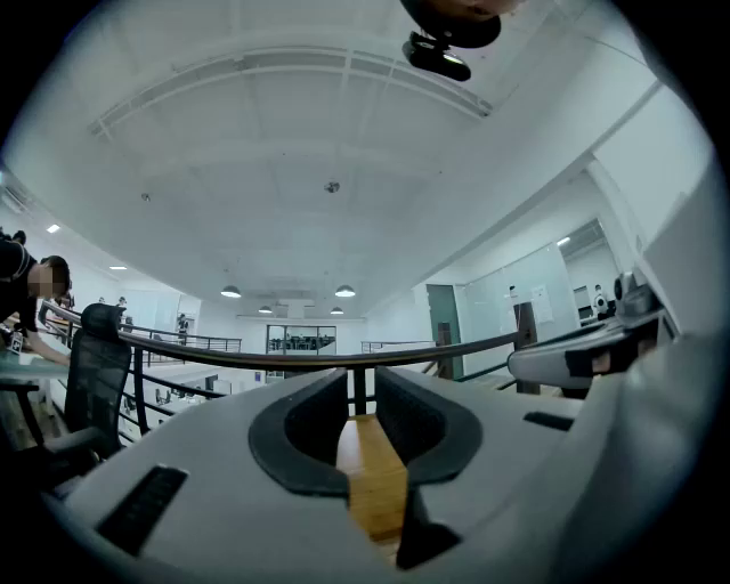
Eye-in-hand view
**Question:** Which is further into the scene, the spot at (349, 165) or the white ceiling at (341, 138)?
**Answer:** The spot at (349, 165) is farther.

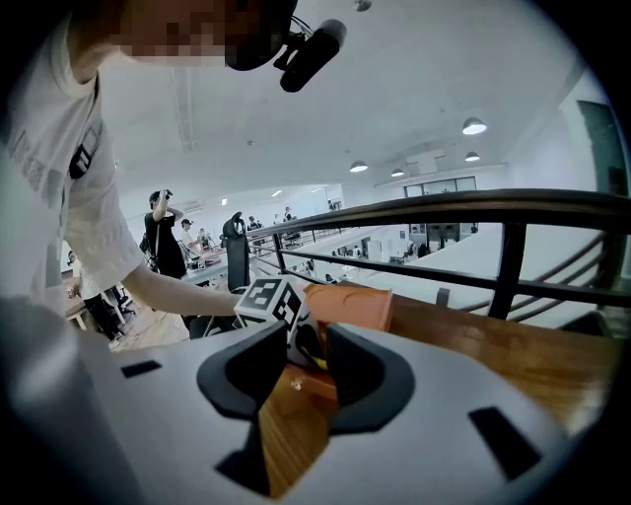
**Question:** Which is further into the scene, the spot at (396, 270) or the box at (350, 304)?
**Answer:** The spot at (396, 270) is farther.

